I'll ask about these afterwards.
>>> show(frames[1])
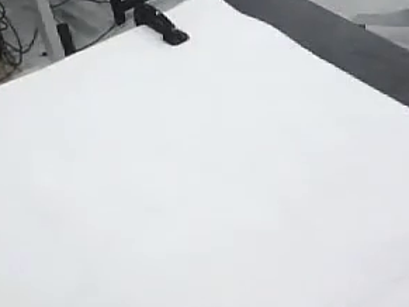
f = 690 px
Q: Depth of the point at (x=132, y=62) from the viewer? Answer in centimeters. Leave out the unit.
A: 69.4
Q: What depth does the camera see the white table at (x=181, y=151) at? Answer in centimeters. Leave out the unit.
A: 58.2
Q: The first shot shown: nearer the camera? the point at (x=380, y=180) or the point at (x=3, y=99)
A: point at (x=380, y=180)
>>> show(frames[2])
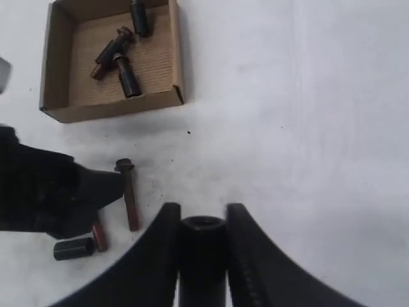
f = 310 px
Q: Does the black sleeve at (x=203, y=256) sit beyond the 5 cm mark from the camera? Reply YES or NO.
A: YES
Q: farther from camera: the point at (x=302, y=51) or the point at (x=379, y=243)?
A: point at (x=302, y=51)
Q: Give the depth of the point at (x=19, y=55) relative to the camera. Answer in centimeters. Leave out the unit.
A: 42.7
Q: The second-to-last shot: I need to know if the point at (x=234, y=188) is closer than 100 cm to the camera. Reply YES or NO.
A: YES
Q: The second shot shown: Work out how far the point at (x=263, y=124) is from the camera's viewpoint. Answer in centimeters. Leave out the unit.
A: 33.2
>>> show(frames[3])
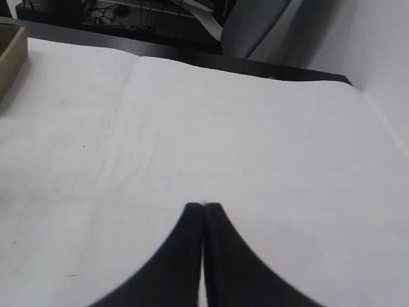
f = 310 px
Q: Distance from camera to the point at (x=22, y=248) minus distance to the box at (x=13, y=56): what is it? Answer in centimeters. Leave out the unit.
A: -15.9
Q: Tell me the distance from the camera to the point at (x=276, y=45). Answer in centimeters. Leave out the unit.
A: 84.2
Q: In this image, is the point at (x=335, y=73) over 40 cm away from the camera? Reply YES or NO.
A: YES
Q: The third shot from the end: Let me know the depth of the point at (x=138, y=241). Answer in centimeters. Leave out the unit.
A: 51.0
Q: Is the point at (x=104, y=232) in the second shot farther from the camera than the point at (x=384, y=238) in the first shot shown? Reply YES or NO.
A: NO
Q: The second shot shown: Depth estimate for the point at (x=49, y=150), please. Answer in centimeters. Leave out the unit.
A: 36.5
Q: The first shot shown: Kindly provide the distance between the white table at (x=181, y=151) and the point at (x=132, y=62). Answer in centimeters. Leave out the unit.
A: 15.0
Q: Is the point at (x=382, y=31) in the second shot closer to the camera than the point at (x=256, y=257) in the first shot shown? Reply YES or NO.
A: YES
